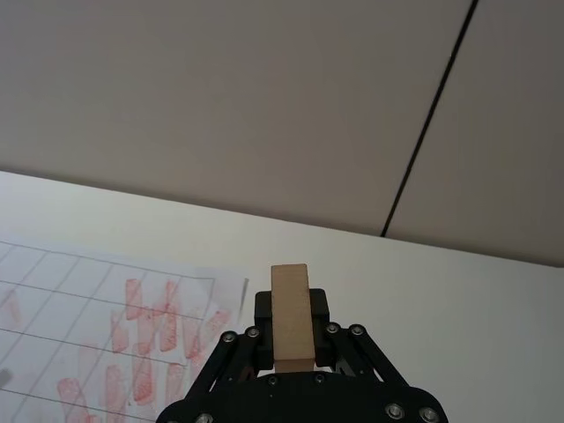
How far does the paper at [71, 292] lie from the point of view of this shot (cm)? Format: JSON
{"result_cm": 30.0}
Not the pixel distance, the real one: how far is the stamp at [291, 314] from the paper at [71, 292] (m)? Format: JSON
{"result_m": 0.242}
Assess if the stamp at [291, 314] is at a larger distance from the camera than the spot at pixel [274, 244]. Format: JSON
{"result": false}
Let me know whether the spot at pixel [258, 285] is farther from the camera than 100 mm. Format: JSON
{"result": true}
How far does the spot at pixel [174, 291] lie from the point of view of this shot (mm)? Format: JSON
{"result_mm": 310}
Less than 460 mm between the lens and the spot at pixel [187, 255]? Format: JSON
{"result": true}
